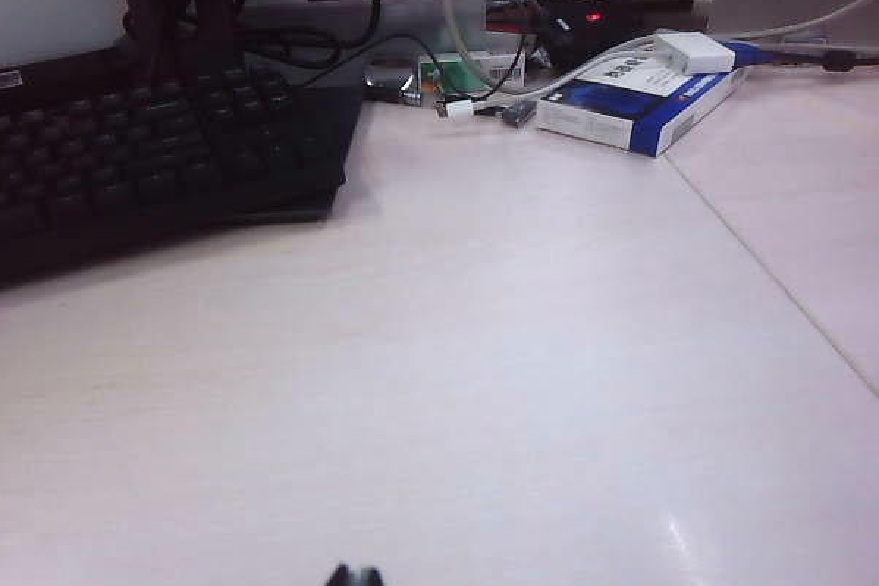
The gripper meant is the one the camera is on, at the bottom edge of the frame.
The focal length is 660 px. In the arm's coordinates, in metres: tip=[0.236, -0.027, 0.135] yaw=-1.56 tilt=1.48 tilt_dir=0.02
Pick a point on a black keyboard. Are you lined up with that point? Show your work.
Black keyboard: at (75, 181)
Where the gripper would land if lowered straight down: below the image
Gap right in the image ~ -0.191 m
Gap up in the image ~ 0.291 m
Image right, in the arm's axes = (cos(yaw), sin(yaw)) = (cos(-1.56), sin(-1.56)) = (0.011, -1.000)
Image up, in the arm's axes = (-sin(yaw), cos(yaw)) = (1.000, 0.011)
Move = gap right * image right + gap up * image up = -0.191 * (0.011, -1.000) + 0.291 * (1.000, 0.011) = (0.289, 0.194) m
Goal = tip + move = (0.236, -0.027) + (0.289, 0.194) = (0.525, 0.167) m
Distance to move = sqrt(0.289**2 + 0.194**2) = 0.348 m
Lined up (within 0.02 m)? 0.348 >= 0.02, so no
